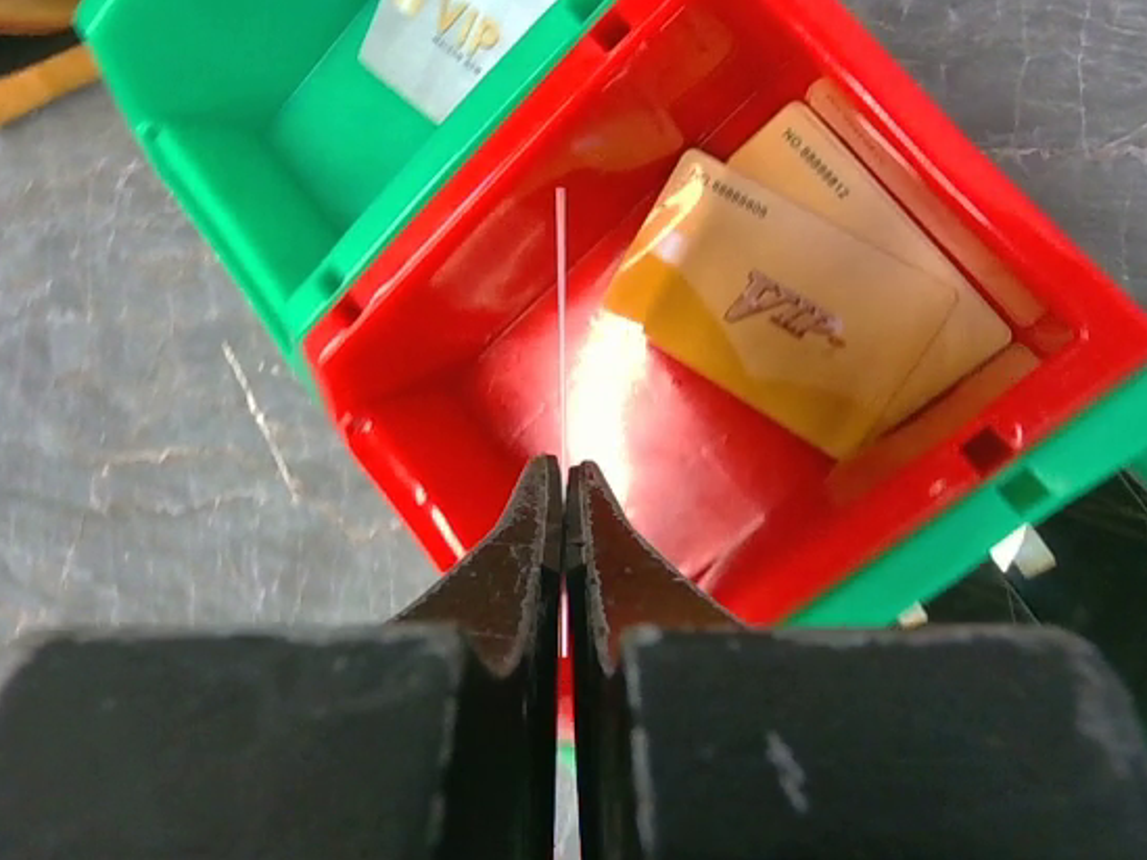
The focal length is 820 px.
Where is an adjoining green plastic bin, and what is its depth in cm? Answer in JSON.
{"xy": [224, 24], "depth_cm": 25.0}
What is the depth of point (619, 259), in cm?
24.9
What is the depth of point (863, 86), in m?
0.153
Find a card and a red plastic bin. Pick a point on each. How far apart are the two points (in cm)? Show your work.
Card: pixel (456, 5), depth ≈ 26.0 cm
Red plastic bin: pixel (433, 360), depth ≈ 24.3 cm
Gap across the image ≈ 11.4 cm
Depth gap = 26.0 − 24.3 = 1.7 cm
Distance = √(gap across the image² + depth gap²) = √(11.4² + 1.7²) = 11.5 cm
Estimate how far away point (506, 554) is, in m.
0.100
